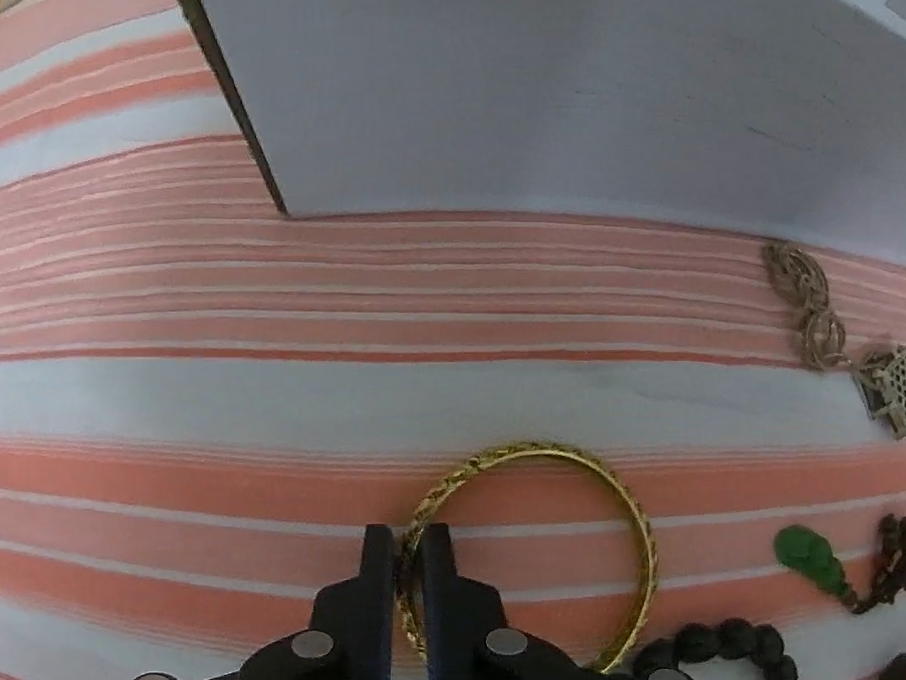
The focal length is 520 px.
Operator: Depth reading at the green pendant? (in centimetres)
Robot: 11.3
